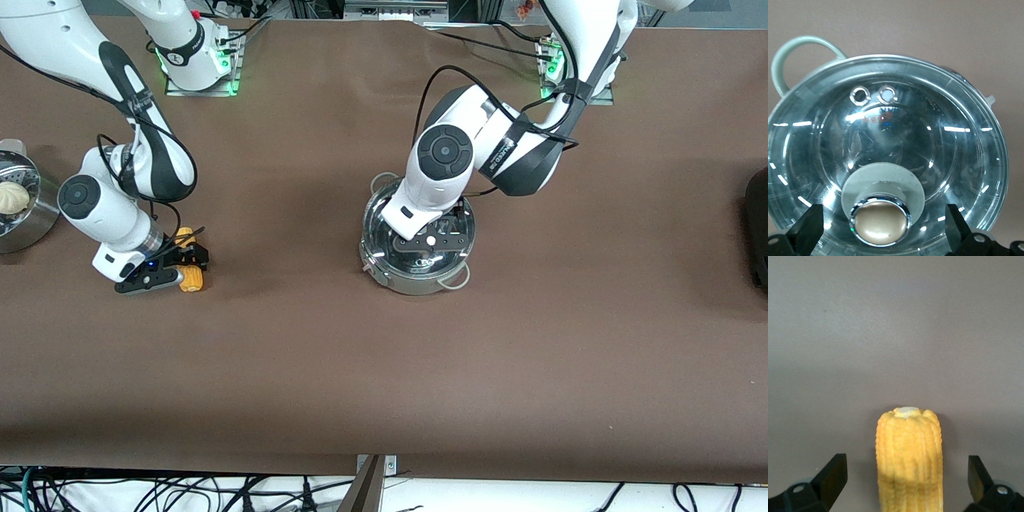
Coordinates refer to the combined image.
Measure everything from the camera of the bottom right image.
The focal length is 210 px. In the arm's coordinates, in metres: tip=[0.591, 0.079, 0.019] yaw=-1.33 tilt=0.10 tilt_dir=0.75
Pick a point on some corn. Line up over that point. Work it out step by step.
Corn: pixel (909, 461)
Where the gripper would land: (909, 459)
Gap right in the image: about 0.002 m
Gap up in the image: about 0.006 m
Image right, in the arm's axes = (cos(yaw), sin(yaw)) = (cos(-1.33), sin(-1.33)) = (0.238, -0.971)
Image up, in the arm's axes = (-sin(yaw), cos(yaw)) = (0.971, 0.238)
Move = gap right * image right + gap up * image up = 0.002 * (0.238, -0.971) + 0.006 * (0.971, 0.238) = (0.006, -0.001) m
New position = tip + move = (0.591, 0.079) + (0.006, -0.001) = (0.597, 0.078) m
Distance to move = sqrt(0.006^2 + (-0.001)^2) = 0.006 m
Already lined up (within 0.02 m)? 0.006 < 0.02, so yes
